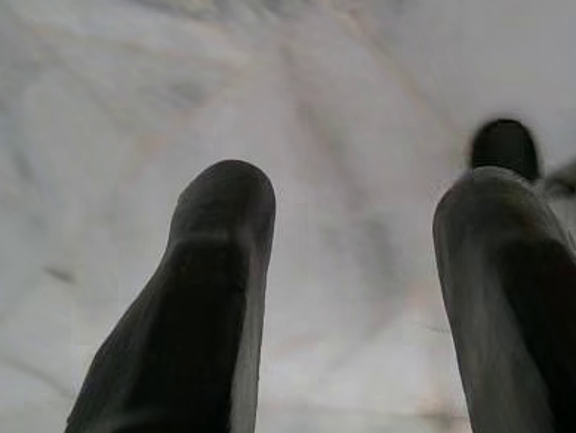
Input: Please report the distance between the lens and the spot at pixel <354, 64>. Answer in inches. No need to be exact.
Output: Roughly 24 inches.
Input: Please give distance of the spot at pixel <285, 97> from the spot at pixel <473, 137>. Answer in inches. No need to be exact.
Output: Roughly 8 inches.
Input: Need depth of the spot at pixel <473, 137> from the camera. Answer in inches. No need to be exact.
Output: Roughly 24 inches.
